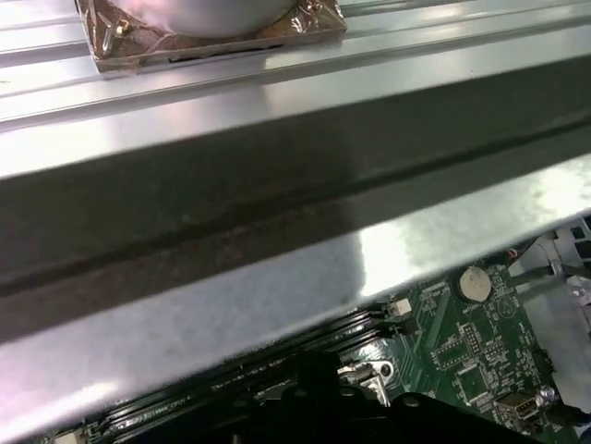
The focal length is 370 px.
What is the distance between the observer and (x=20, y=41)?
0.203 metres

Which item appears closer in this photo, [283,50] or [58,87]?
[58,87]

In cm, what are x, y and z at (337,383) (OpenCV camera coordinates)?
(1.4, 5.4, 12.5)

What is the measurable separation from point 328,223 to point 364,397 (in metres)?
0.097

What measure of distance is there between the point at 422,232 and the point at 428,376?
0.184 meters

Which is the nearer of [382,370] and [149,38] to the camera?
[382,370]

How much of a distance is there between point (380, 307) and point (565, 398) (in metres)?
0.145

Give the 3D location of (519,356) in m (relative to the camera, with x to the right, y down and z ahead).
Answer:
(0.129, 0.075, 0.208)

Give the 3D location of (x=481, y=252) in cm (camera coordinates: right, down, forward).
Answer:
(2.0, 0.3, 3.8)

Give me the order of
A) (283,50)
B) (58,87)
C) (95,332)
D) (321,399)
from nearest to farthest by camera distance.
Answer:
(95,332) → (321,399) → (58,87) → (283,50)

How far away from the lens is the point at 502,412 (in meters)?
0.198

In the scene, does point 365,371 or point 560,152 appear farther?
point 365,371

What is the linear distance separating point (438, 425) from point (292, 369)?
0.088 meters

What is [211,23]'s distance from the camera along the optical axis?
211mm

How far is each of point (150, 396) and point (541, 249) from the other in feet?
0.843

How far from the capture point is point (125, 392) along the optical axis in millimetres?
28

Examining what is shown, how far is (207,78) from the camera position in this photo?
22.4 centimetres

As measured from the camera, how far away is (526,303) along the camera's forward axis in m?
0.233

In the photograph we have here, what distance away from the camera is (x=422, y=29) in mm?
268

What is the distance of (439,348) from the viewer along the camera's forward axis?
0.647ft

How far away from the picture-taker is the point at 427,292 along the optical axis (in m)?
0.203

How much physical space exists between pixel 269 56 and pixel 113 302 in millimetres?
239

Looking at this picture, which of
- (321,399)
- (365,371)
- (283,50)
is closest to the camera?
(321,399)
